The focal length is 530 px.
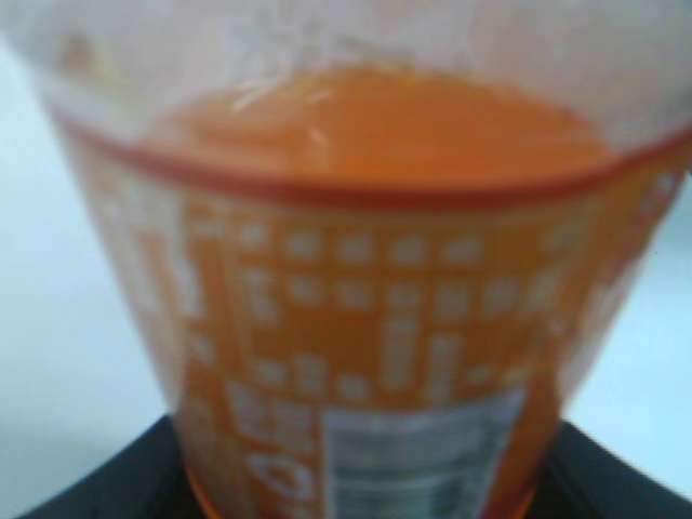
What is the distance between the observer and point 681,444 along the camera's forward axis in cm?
17.5

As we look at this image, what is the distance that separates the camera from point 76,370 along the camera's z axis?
195 mm

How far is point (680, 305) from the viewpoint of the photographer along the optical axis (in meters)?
0.221

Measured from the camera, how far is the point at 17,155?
26.9 centimetres

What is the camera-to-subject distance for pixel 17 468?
0.549ft

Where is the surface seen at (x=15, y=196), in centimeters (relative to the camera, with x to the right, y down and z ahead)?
(-16.1, -2.2, 26.2)

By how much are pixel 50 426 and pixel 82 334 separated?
0.039m

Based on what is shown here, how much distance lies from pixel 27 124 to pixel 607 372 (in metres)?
0.290

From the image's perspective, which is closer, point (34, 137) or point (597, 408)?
point (597, 408)

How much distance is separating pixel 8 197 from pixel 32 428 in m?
0.132

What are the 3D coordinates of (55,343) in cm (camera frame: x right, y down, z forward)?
(-11.1, 3.9, 20.4)

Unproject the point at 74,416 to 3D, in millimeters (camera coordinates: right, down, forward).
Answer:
(-92, 59, 181)

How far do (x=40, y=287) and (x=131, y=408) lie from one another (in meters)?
0.079

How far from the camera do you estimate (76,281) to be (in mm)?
230

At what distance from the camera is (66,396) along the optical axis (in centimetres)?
18.7

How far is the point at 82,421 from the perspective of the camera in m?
0.180

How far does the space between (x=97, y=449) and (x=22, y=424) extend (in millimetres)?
30

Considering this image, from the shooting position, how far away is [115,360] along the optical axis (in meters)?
0.199
